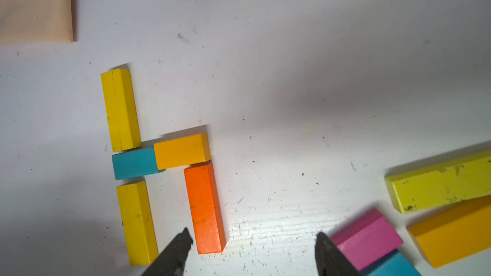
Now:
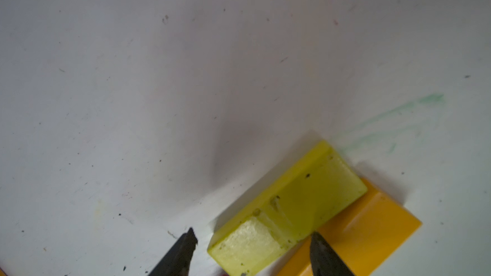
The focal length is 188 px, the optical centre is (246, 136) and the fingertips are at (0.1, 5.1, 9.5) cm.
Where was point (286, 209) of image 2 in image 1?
[464, 176]
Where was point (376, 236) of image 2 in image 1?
out of view
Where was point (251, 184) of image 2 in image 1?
[430, 155]
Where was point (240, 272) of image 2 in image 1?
[408, 204]
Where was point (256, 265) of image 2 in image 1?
[422, 204]
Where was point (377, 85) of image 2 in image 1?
out of view
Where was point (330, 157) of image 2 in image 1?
out of view
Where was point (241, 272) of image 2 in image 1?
[409, 205]
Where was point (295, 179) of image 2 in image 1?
[479, 160]
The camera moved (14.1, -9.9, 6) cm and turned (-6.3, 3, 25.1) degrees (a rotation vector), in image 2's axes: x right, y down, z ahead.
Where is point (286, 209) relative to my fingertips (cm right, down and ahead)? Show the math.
Match in image 1: (464, 176)
Lens distortion: small
Corrected for the turn = (464, 176) rotated by (6.3, -3, -25.1) degrees = (437, 65)
Disparity in x = 437 - 286 = 151 px
Pixels from centre = 437 - 246 = 191 px
Depth = (focal length * move right - pixels from centre * move ahead) / disparity = (188 * 14.1 - 191 * 6) / 151 = (2650.8 - 1146) / 151 = 1504.8 / 151 = 10.0 cm
Right of the camera ~ 2.1 cm
Down from the camera ~ 3.6 cm
From the fingertips = (right, down, depth) - fingertips = (2.1, 3.6, 10.0) - (0.1, 5.1, 9.5) = (2.0, -1.5, 0.5) cm
Between the fingers? maybe
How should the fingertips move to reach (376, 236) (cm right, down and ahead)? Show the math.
Match in image 1: out of view, so can't triangulate
Depth ~ 9.5 cm
Right of the camera ~ 6.6 cm
Down from the camera ~ 4.7 cm
From the fingertips = (right, down, depth) - fingertips = (6.6, 4.7, 9.5) - (0.1, 5.1, 9.5) = (6.5, -0.4, 0.0) cm
Between the fingers? no
